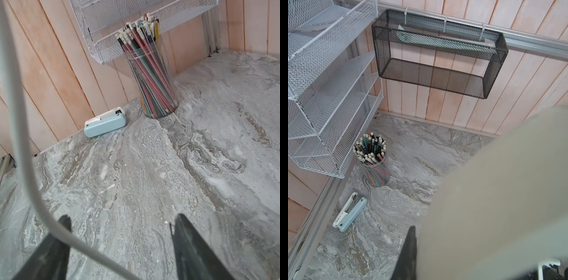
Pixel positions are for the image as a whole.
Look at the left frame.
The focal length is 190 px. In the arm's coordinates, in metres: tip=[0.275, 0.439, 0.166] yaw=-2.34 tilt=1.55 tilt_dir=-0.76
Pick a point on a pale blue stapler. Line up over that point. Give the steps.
Pale blue stapler: at (105, 125)
Where the gripper would land: (118, 224)
Offset right in the image ≈ -0.082 m
Offset up in the image ≈ 0.326 m
Image right, in the arm's axes = (cos(yaw), sin(yaw)) = (cos(-2.34), sin(-2.34)) = (-0.696, -0.718)
Image up, in the arm's axes = (-sin(yaw), cos(yaw)) = (0.718, -0.696)
Move = offset right × image right + offset up × image up = -0.082 × (-0.696, -0.718) + 0.326 × (0.718, -0.696) = (0.291, -0.168) m
New position = tip + move = (0.275, 0.439) + (0.291, -0.168) = (0.566, 0.271) m
Distance to move = √(0.291² + (-0.168)²) = 0.336 m
Lined up before moving (within 0.02 m)? 0.336 ≥ 0.02, so no
